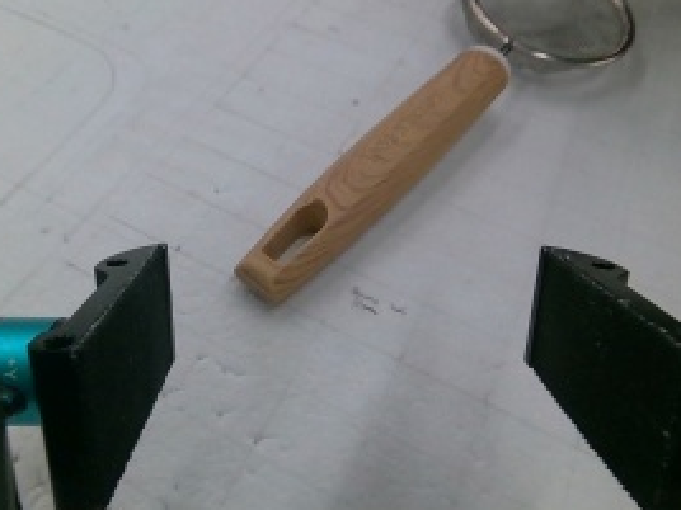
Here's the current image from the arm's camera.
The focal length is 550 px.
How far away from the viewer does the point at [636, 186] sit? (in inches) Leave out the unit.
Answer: 7.9
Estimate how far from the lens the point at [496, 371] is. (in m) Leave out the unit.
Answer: 0.152
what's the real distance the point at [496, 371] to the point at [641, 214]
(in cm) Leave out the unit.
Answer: 8.5
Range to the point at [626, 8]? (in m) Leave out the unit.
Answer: 0.259
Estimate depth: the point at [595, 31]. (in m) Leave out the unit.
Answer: 0.253
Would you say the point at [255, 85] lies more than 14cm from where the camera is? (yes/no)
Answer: yes
